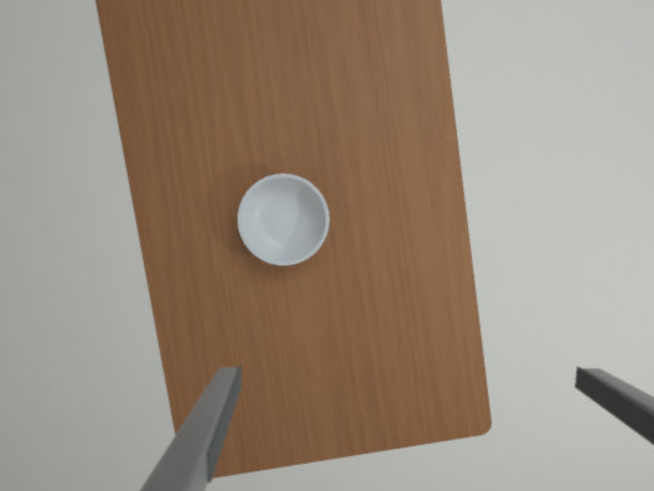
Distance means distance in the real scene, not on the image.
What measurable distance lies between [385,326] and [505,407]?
14.4 centimetres

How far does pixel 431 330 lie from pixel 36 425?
386 millimetres

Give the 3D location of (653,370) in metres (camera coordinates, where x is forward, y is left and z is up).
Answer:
(0.361, -0.316, -0.120)

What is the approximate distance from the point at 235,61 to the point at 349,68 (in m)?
0.10

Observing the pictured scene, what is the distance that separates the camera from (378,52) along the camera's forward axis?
30.3 centimetres

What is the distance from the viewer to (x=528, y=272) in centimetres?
33.9

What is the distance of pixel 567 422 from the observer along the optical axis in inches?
14.17

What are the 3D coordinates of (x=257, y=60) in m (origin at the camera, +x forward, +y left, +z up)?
(0.294, 0.063, 0.167)

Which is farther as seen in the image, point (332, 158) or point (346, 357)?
point (346, 357)

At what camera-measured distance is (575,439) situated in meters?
0.36

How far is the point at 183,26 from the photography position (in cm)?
28.5

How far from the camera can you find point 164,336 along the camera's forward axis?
1.035 ft

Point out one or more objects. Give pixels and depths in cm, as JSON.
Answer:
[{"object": "bowl", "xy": [283, 220], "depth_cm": 30.9}]

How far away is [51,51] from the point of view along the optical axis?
0.914 ft

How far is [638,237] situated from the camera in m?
0.34

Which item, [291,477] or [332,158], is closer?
[332,158]

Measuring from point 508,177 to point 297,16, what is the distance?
242mm
